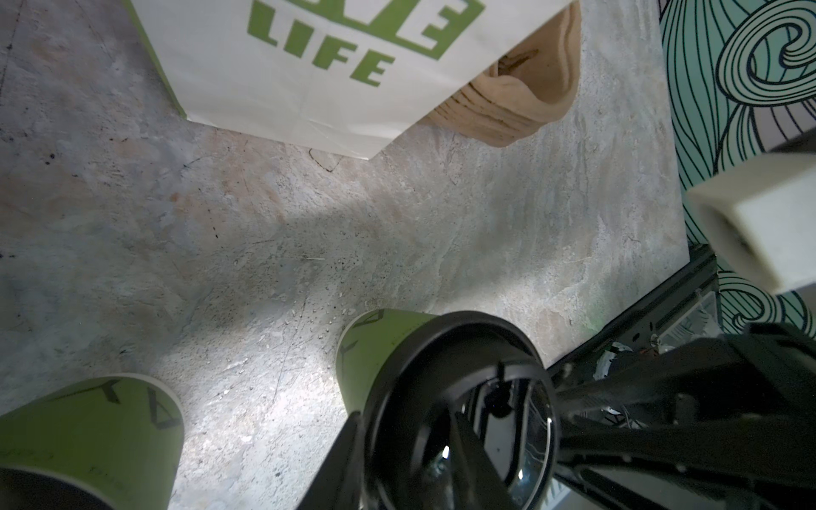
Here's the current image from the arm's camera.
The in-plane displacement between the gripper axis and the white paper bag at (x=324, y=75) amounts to 1.1 inches left and 3.9 inches up.
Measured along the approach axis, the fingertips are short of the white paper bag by 2.4 inches.
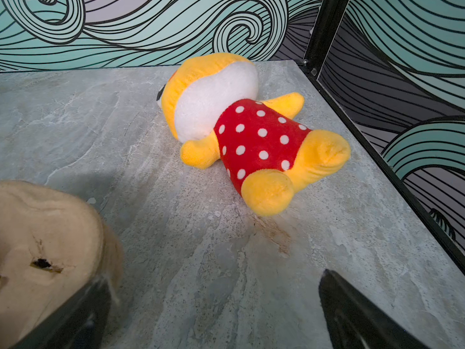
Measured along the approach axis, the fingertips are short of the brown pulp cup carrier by 1.4 inches.
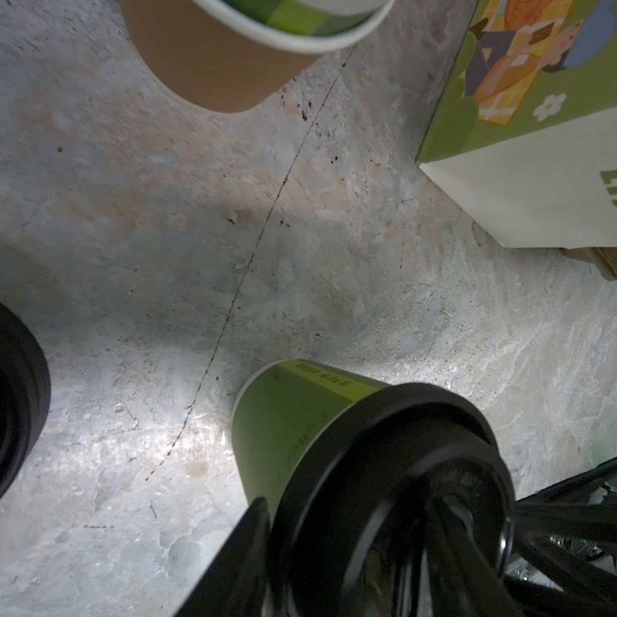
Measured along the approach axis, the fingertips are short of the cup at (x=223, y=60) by 2.5 inches.
